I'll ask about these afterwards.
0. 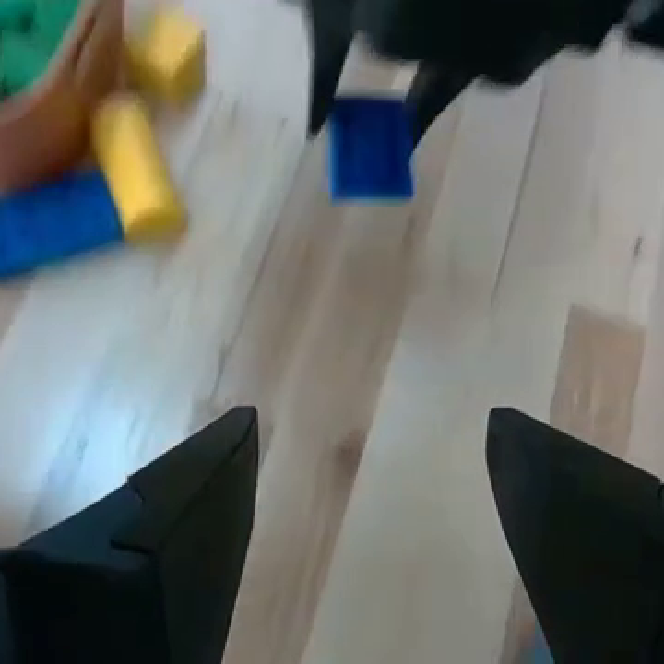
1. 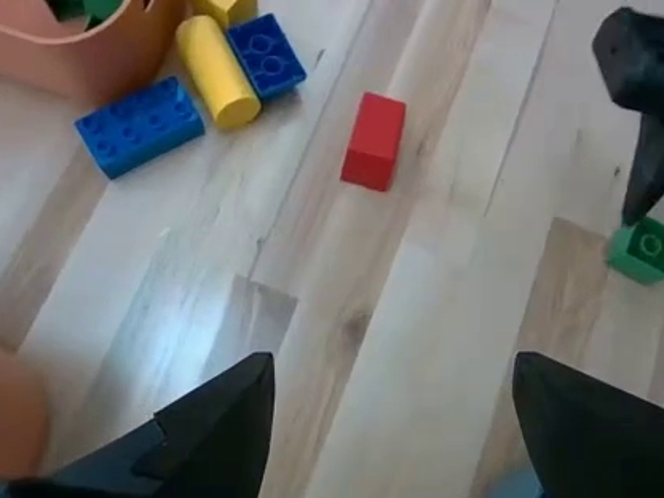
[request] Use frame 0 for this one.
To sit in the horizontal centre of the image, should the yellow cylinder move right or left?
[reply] right
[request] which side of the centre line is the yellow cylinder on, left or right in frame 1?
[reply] left
